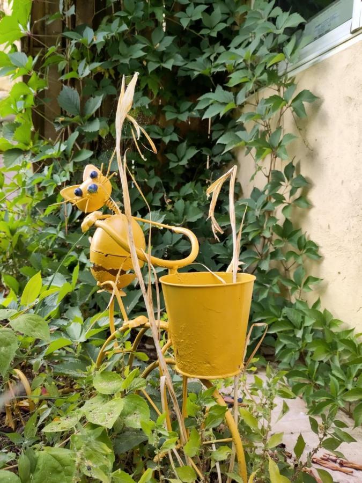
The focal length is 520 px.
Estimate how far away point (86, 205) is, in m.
0.85
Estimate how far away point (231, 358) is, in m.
0.69
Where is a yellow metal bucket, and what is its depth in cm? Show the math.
Position in the image: (208, 322)
Endpoints: (205, 272), (211, 378)
Size in the image = sqrt((211 - 205)^2 + (378 - 272)^2) = 106 px
Real size ≈ 13.7 cm
Depth = focal length * real size / size in the image = 520 * 13.7 / 106 = 67.2 cm
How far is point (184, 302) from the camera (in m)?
0.67
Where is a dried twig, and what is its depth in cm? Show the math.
Position in the image: (126, 204)
Endpoints: (124, 78), (183, 443)
Size in the image = sqrt((183 - 124)^2 + (443 - 78)^2) = 370 px
Real size ≈ 47.6 cm
Depth = focal length * real size / size in the image = 520 * 47.6 / 370 = 66.9 cm
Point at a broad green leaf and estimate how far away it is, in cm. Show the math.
Position in the image: (31, 326)
Endpoints: (10, 320), (50, 333)
Size in the image = sqrt((50 - 10)^2 + (333 - 320)^2) = 42 px
Real size ≈ 5.9 cm
Depth = focal length * real size / size in the image = 520 * 5.9 / 42 = 73.0 cm
